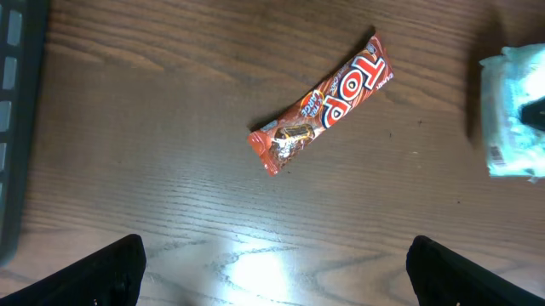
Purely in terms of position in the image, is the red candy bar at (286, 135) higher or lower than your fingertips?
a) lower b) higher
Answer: b)
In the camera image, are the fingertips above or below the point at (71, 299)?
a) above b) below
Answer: a)
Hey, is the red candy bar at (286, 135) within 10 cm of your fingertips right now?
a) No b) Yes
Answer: a)
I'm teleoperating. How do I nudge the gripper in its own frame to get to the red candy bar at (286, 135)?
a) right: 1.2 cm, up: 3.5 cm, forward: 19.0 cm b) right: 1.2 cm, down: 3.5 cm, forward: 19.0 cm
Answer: b)
